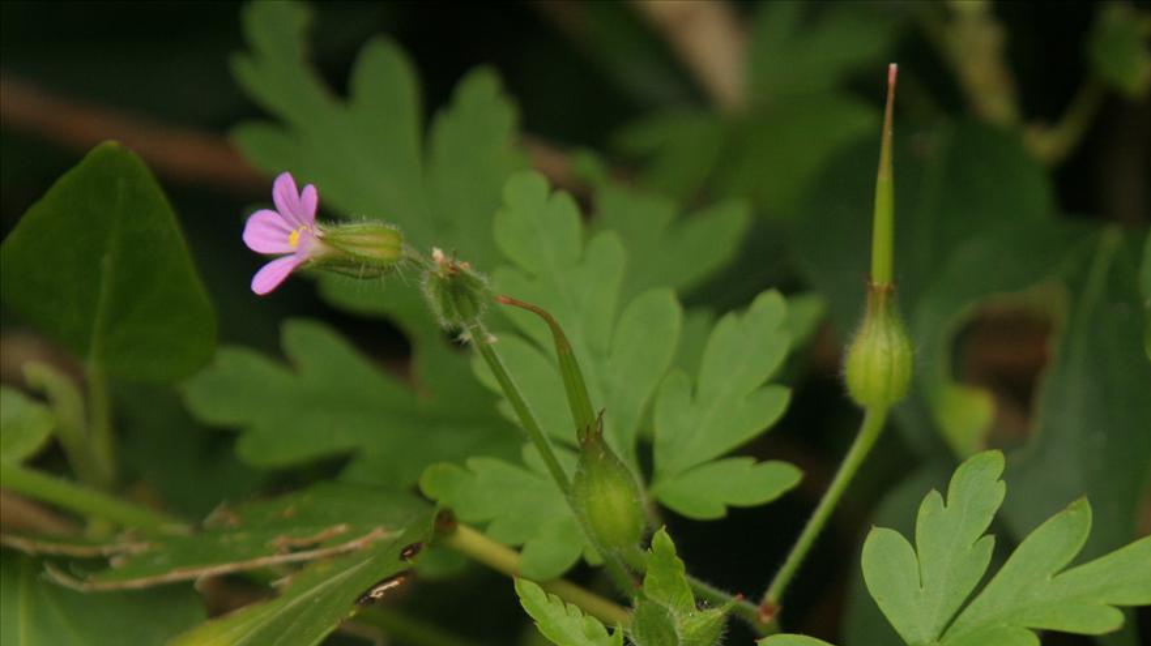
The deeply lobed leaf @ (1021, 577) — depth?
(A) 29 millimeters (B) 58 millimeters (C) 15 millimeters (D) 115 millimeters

(D) 115 millimeters

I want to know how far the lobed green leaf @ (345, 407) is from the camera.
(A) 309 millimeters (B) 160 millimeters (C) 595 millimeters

(B) 160 millimeters

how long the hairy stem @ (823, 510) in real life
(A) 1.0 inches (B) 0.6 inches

(B) 0.6 inches

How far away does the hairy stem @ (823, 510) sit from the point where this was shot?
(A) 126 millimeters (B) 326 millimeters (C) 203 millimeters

(A) 126 millimeters

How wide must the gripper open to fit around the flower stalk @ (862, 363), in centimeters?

0.4 centimeters

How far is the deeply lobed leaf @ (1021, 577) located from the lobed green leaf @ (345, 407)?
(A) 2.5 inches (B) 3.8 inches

(A) 2.5 inches

